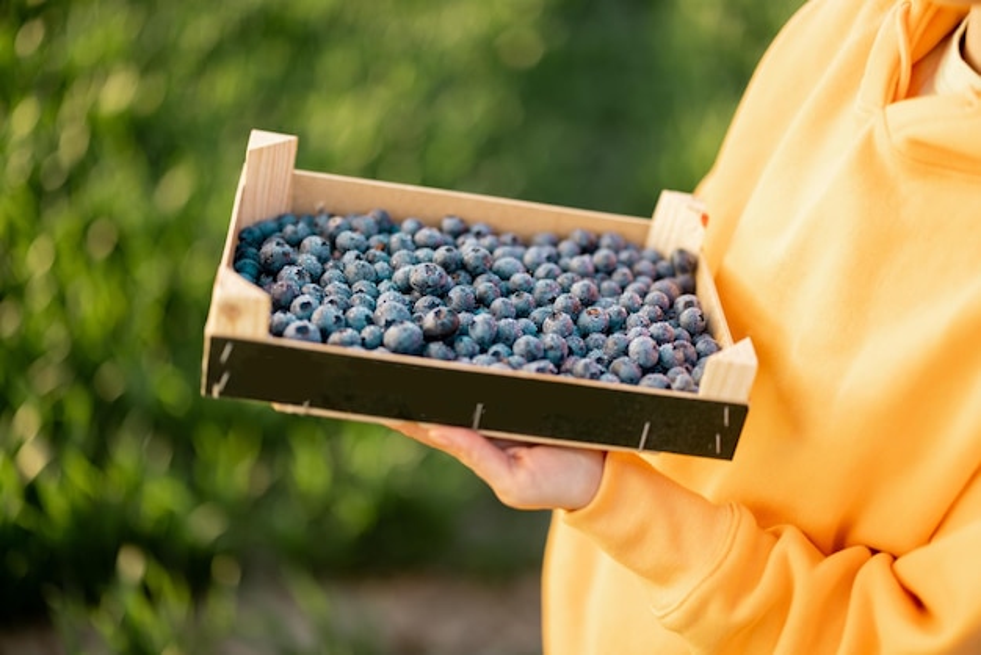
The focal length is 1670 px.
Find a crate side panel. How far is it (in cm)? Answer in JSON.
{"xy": [474, 400], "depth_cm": 89.3}
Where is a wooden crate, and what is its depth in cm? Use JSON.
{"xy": [459, 384], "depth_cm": 88.8}
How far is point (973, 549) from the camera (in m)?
0.845
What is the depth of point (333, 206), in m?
1.083
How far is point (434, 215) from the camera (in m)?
1.090
